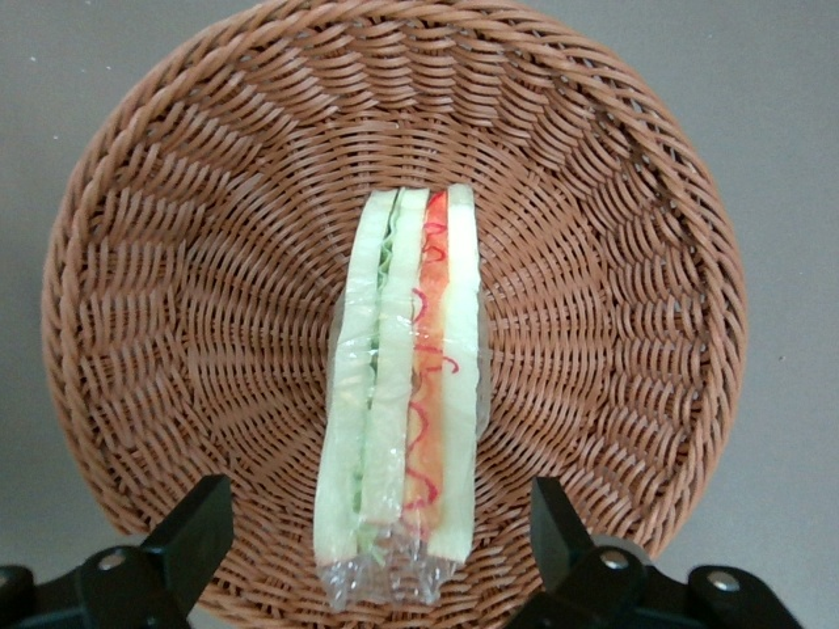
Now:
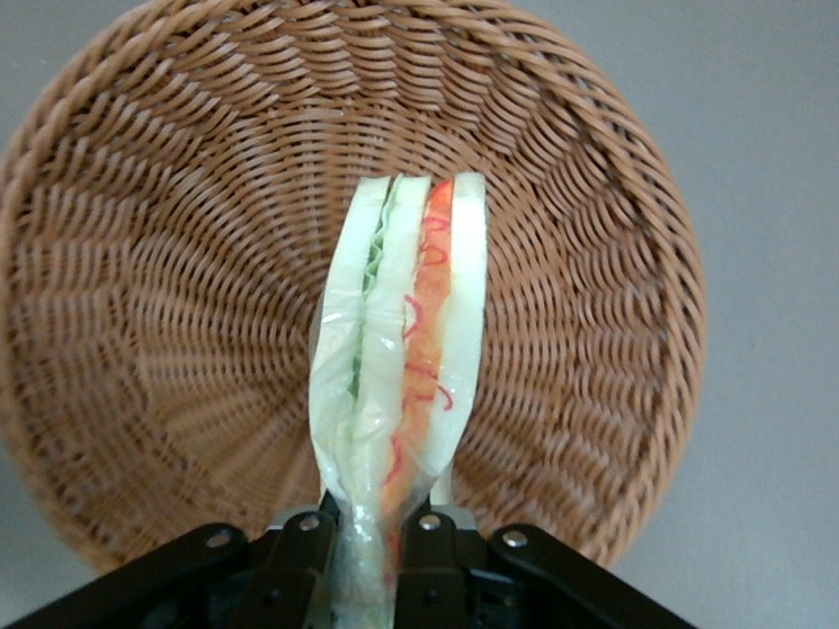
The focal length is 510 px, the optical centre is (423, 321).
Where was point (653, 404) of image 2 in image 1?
[692, 412]
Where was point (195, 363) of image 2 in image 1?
[244, 362]
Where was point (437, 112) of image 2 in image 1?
[488, 127]
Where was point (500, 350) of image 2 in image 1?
[541, 357]
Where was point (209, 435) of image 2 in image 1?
[254, 432]
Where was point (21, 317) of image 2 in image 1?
[86, 314]
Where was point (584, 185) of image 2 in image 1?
[631, 202]
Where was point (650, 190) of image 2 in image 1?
[698, 210]
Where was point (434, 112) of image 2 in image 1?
[486, 127]
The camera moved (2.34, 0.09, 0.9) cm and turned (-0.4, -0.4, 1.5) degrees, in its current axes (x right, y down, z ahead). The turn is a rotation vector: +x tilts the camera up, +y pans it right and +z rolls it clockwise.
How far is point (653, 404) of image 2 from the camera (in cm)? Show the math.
Match in image 1: (692, 412)
Lens distortion: small
With the camera's turn undone = (692, 412) rotated by (0.4, 0.4, -1.5) degrees = (699, 402)
Parallax in x = 699 - 653 = 46 px
Pixels from centre = 699 - 423 = 276 px
Depth = (focal length × move right - pixels from centre × move ahead) / parallax = (510 × 2.34 - 276 × 0.9) / 46 = (1193.4 - 248.4) / 46 = 945 / 46 = 20.5 cm
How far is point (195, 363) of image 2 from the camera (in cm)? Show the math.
Match in image 1: (244, 362)
Lens distortion: small
With the camera's turn undone = (244, 362) rotated by (0.4, 0.4, -1.5) degrees = (249, 363)
Parallax in x = 249 - 195 = 54 px
Pixels from centre = 249 - 423 = -174 px
Depth = (focal length × move right - pixels from centre × move ahead) / parallax = (510 × 2.34 - (-174) × 0.9) / 54 = (1193.4 - (-156.6)) / 54 = 1350 / 54 = 25.0 cm
